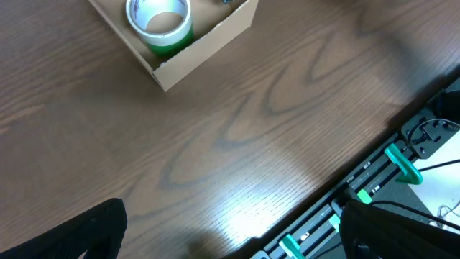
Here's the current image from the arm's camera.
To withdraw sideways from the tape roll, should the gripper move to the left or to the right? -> right
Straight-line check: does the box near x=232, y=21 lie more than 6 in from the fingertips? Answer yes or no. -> Yes.
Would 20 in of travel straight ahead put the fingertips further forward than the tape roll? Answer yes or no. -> Yes.
